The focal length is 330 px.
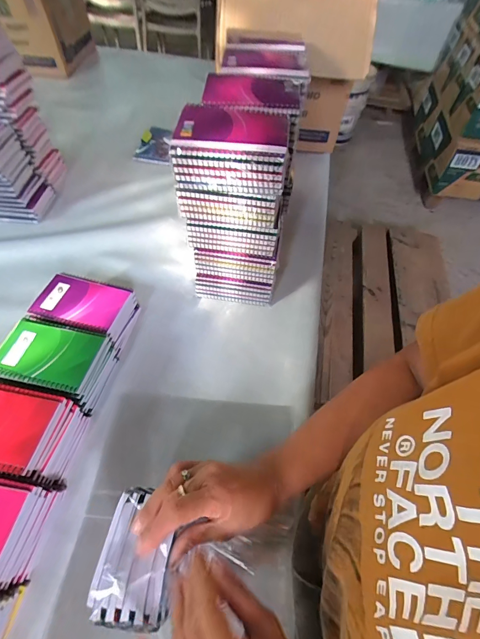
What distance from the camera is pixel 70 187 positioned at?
2.521 feet

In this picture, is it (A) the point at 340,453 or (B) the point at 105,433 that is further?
(B) the point at 105,433

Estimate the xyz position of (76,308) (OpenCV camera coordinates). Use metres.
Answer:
(-0.246, -0.016, 0.490)

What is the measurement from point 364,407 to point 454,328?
0.386 feet

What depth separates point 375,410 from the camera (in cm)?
33.2

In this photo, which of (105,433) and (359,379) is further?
(105,433)

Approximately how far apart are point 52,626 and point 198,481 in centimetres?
25.8

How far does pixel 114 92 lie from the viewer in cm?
116.4

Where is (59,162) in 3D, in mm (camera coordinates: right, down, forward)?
(-417, -363, 753)

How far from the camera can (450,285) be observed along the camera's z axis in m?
1.526

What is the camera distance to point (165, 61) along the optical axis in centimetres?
112.0

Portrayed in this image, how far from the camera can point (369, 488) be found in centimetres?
23.1

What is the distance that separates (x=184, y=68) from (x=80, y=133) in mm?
439

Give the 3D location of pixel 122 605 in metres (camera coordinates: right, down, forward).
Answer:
(-0.092, 0.226, 0.256)

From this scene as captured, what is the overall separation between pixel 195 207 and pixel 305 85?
252 millimetres

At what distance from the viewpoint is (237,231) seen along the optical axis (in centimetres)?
46.2

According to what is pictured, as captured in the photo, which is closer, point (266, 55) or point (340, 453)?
point (340, 453)

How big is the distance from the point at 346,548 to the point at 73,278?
500mm

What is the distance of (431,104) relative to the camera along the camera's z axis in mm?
2024

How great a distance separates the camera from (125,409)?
0.469 metres

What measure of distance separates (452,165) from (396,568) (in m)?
2.028

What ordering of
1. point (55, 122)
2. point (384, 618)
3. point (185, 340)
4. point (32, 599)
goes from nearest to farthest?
point (384, 618), point (32, 599), point (185, 340), point (55, 122)

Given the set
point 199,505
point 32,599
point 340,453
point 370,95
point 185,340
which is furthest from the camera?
point 370,95
